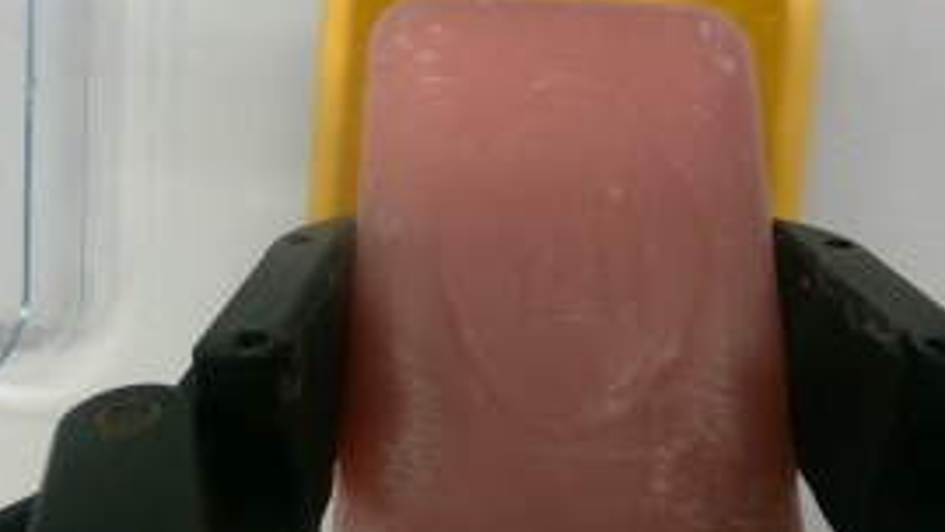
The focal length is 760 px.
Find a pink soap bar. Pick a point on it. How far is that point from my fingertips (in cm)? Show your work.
Where the fingertips would meet: pixel (541, 288), depth: about 11.2 cm
Pink soap bar: pixel (568, 477), depth: about 7.9 cm
Forward = object depth - fingertip depth = 7.9 - 11.2 = -3.3 cm
Right of the fingertips: about 0.0 cm
Down from the fingertips: about 1.8 cm
Straight-line distance = sqrt(forward^2 + right^2 + down^2) = sqrt((-3.3)^2 + 0.0^2 + 1.8^2) = 3.8 cm
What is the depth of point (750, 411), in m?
0.082
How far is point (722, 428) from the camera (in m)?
0.081
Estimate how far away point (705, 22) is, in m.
0.085
